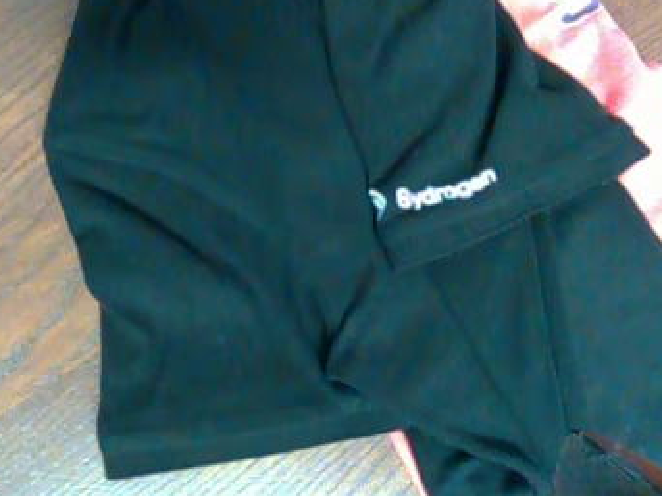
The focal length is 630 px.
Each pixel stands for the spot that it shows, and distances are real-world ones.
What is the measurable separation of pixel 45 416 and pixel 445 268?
0.678ft

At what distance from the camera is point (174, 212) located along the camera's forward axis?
0.30 m

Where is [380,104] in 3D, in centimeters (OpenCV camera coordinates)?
(2.3, -7.1, 31.7)

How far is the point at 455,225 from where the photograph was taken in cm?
31.5

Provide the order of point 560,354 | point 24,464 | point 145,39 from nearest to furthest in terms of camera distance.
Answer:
point 24,464, point 145,39, point 560,354

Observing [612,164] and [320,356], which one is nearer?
[320,356]

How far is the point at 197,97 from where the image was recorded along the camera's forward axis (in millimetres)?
302

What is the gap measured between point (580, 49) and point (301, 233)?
0.19 metres

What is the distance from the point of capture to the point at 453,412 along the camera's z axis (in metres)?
0.31

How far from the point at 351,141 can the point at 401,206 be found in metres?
0.04

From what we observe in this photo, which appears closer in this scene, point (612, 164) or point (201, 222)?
point (201, 222)

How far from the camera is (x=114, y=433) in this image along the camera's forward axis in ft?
0.92

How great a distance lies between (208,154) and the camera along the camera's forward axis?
0.989 feet

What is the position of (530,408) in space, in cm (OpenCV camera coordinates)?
(9.4, 7.7, 31.4)

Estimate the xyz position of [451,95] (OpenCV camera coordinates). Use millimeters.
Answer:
(58, -76, 324)

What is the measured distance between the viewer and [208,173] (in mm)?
301

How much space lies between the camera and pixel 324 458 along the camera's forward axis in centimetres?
31.0

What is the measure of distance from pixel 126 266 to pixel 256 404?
91 millimetres

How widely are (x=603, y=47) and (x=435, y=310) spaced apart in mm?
175

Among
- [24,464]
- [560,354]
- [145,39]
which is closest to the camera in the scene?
[24,464]

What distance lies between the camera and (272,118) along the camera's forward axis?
1.008ft

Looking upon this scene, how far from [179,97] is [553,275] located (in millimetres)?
206

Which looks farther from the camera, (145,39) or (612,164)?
(612,164)
